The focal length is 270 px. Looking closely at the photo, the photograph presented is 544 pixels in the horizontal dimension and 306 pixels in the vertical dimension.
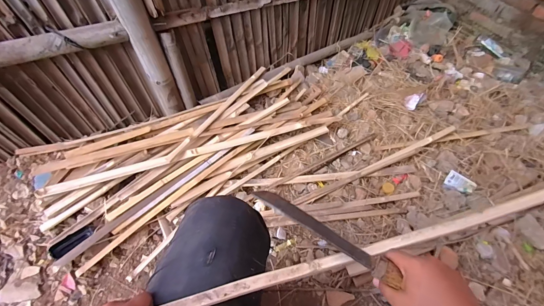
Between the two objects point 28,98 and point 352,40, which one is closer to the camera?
point 28,98

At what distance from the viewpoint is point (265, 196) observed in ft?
1.470

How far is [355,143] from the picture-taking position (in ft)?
3.445

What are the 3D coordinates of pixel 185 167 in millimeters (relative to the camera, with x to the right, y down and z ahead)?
(-287, 49, 895)

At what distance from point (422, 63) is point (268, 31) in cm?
75.6

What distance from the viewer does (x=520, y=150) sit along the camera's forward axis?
3.250 feet

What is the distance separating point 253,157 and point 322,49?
0.694 m

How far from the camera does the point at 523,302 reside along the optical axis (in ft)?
2.463

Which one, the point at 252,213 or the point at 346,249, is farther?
the point at 252,213

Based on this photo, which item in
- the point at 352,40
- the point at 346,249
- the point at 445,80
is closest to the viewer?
the point at 346,249

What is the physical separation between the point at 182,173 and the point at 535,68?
62.41 inches

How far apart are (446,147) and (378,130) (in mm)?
249

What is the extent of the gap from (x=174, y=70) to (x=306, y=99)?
0.539 metres

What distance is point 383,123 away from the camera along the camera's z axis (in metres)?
1.095

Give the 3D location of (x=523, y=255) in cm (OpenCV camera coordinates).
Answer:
(73.7, 30.2, 79.7)

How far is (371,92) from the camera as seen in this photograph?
3.892ft

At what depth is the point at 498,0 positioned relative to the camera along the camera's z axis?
126.6cm

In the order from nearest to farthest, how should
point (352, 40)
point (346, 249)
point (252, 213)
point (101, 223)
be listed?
1. point (346, 249)
2. point (252, 213)
3. point (101, 223)
4. point (352, 40)

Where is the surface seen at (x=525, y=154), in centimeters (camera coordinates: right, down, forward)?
(91.5, 0.6, 98.1)

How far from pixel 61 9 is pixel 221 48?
467 mm

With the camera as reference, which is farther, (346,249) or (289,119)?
(289,119)

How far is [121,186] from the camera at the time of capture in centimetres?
88.2

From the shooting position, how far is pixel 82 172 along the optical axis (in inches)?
34.87
